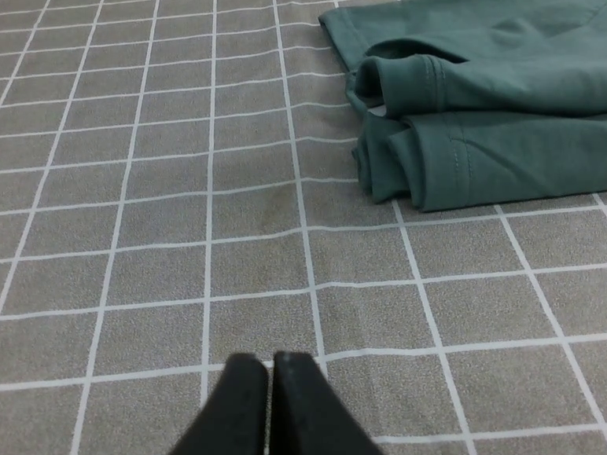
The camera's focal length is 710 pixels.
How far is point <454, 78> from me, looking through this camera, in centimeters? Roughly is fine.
34
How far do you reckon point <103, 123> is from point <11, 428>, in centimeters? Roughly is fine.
22
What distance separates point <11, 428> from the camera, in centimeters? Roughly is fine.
27
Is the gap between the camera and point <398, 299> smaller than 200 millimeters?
no
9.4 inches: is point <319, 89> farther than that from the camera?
yes
